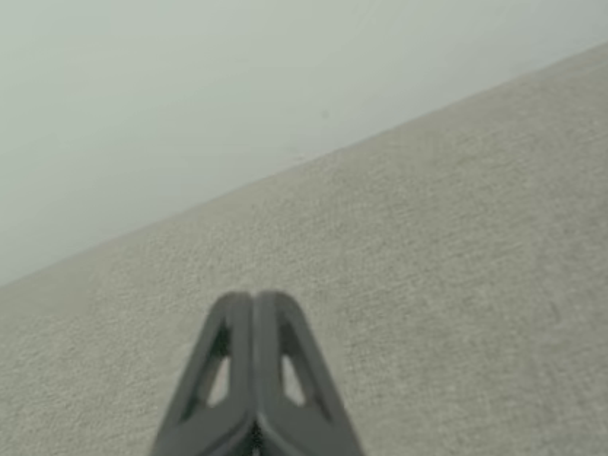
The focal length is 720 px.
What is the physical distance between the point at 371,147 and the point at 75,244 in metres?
0.380

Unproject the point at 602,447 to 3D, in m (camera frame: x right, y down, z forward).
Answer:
(0.085, 0.063, 0.207)

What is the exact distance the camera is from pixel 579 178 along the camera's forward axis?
316 millimetres

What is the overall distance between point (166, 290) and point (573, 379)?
0.745 feet

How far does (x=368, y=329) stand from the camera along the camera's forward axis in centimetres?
28.6

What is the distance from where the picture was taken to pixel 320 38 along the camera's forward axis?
1.976ft

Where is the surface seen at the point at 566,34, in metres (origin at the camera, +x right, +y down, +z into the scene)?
(0.207, -0.154, 0.594)

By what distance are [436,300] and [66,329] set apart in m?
0.225

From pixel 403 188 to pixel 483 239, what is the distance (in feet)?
0.254

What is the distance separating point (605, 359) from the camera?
230mm

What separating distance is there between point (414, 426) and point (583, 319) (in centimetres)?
6.8

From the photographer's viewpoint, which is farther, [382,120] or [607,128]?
[382,120]

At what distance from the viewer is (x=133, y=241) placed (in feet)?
1.585

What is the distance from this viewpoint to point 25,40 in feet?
1.995

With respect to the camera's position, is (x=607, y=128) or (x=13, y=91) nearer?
(x=607, y=128)

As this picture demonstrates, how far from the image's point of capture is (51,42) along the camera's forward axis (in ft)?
1.998

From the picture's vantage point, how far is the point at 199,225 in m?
0.458

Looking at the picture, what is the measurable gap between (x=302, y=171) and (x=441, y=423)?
25.5cm

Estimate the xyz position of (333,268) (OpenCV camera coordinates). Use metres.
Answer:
(0.013, 0.019, 0.333)

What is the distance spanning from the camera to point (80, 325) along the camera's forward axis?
400mm
